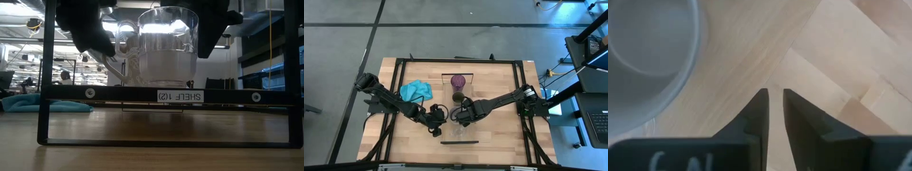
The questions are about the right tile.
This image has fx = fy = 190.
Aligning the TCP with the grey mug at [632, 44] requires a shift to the left.
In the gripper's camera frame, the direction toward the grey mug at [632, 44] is up.
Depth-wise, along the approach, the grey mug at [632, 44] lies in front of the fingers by 0.066 m.
